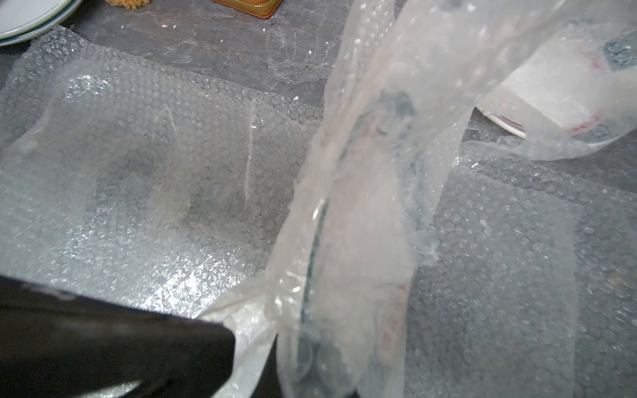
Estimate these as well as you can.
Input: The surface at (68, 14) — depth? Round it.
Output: 0.29 metres.
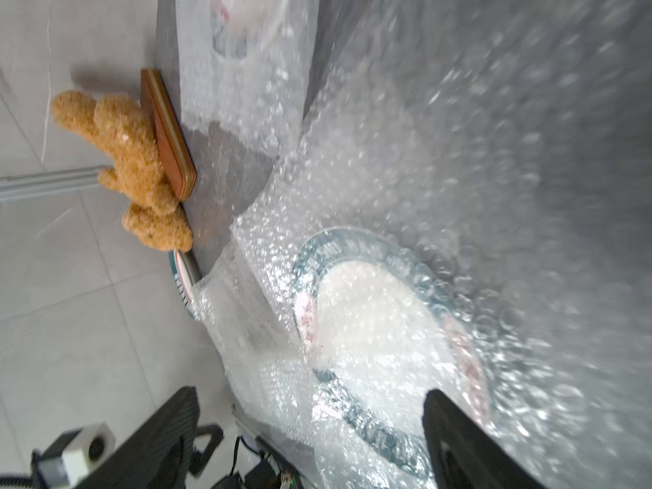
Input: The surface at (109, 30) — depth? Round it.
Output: 0.42 metres.
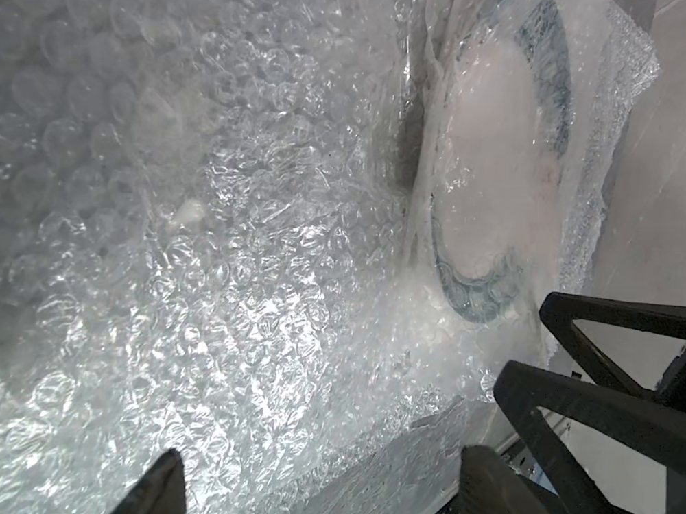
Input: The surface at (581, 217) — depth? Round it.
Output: 0.50 metres.
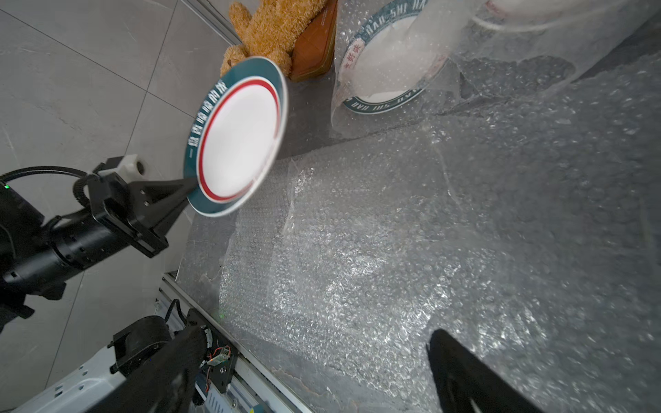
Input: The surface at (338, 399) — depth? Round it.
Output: 0.29 metres.
